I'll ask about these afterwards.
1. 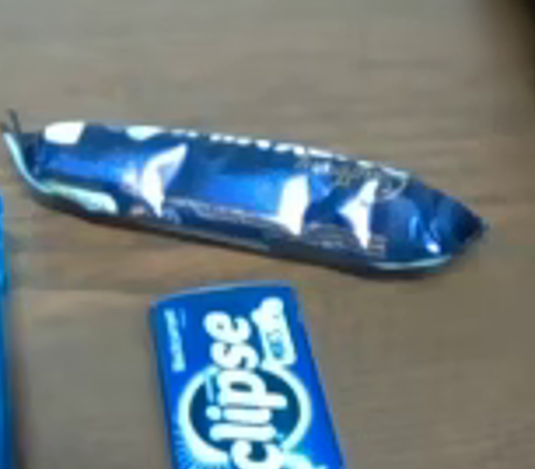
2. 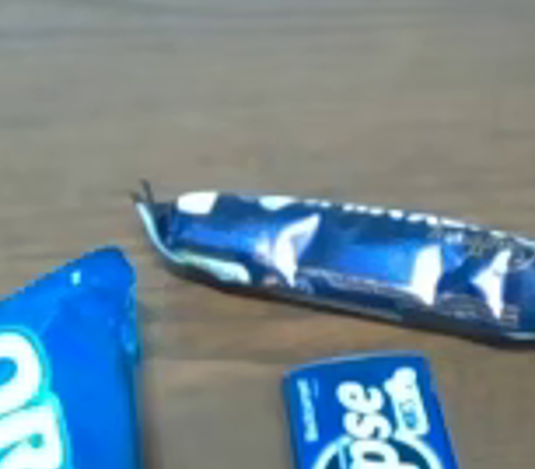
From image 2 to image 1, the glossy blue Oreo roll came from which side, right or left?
right

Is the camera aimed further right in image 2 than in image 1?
no

